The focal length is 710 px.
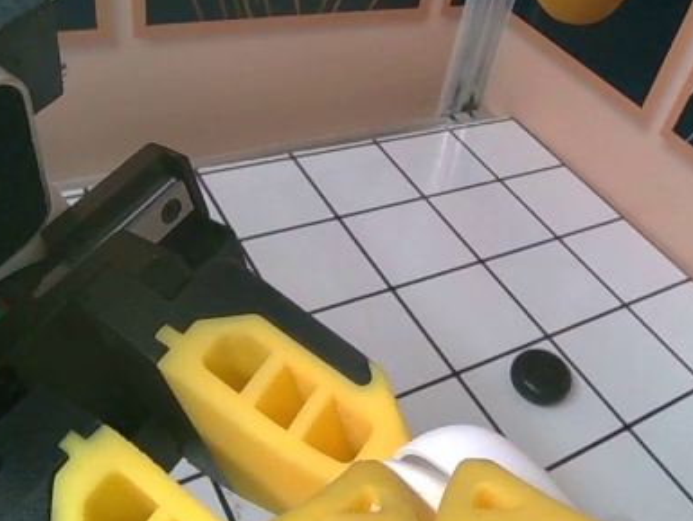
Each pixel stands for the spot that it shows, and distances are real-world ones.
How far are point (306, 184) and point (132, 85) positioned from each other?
7.43 inches

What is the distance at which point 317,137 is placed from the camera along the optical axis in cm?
81.2

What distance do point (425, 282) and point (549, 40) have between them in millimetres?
349

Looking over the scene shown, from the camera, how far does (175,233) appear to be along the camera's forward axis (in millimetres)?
169

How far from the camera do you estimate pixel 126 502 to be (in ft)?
0.402

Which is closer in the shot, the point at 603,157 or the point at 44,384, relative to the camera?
the point at 44,384

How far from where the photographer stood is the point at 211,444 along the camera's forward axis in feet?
0.466

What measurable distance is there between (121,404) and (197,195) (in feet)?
0.164

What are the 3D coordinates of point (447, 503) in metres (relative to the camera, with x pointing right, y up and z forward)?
(0.011, -0.027, 0.078)

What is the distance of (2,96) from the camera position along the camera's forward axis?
8.9cm

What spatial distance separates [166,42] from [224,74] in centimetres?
7.0

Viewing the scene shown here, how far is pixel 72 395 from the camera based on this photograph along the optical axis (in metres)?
0.146

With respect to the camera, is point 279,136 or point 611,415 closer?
point 611,415

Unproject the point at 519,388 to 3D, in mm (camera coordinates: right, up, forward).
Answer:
(135, -100, 548)

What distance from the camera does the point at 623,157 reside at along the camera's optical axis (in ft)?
2.402

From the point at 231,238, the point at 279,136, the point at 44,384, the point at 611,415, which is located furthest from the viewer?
the point at 279,136

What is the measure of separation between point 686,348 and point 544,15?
0.402m

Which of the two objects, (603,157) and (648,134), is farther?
(603,157)

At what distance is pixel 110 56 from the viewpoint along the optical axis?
0.664m

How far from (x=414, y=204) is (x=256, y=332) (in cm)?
58.4

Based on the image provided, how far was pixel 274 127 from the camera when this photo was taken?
0.805 metres

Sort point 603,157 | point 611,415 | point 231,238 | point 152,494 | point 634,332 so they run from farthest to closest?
point 603,157
point 634,332
point 611,415
point 231,238
point 152,494

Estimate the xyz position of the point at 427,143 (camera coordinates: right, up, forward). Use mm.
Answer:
(92, 132, 794)
